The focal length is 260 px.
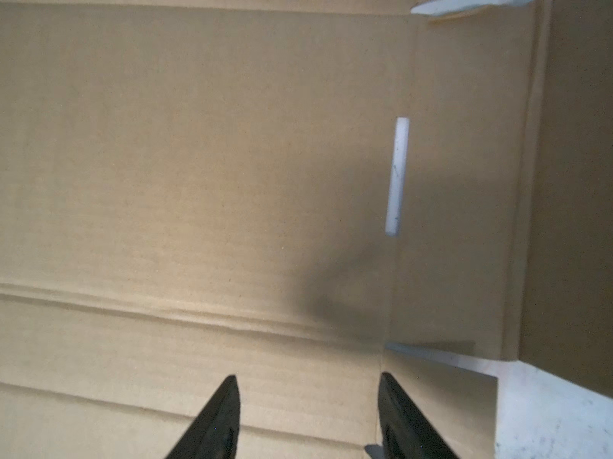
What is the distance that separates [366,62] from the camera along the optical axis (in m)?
0.142

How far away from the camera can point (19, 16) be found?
0.158 meters

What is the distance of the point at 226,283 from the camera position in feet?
0.459

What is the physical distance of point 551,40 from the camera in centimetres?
13.6

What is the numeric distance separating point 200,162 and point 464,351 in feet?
0.553

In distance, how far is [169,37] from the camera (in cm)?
15.1

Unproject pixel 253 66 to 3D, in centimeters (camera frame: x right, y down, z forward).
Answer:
(-2.9, -8.5, 14.6)

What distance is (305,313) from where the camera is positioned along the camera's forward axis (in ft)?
0.448

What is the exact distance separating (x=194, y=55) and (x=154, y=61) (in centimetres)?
2.4

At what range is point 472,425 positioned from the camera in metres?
0.128

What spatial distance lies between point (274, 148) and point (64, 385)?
0.570ft

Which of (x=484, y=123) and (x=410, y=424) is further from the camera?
(x=484, y=123)

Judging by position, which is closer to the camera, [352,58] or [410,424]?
[410,424]

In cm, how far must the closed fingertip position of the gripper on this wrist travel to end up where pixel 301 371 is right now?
4.5

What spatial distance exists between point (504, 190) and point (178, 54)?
0.190m

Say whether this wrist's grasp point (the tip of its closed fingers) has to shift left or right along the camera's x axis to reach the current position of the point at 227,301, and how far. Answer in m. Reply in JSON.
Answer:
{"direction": "left", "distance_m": 0.042}

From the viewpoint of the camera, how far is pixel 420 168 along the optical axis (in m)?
0.137

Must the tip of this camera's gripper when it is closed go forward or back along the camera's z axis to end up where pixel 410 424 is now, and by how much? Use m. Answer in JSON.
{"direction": "back", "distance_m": 0.025}

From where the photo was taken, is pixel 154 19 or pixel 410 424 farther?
pixel 154 19

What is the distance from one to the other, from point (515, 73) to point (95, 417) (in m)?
0.286

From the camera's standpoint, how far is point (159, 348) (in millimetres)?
140

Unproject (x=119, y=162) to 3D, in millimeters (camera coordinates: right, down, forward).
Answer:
(-108, -36, 148)

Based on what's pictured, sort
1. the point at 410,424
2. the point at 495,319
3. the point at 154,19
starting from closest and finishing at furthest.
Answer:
the point at 410,424 → the point at 495,319 → the point at 154,19

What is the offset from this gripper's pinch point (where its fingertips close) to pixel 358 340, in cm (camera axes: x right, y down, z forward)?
(2.8, 0.1, 4.1)

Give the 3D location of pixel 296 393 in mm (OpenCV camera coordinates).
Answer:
(-5, 82, 134)

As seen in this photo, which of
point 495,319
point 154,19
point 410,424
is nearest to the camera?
point 410,424

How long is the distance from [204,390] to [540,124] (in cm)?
21.9
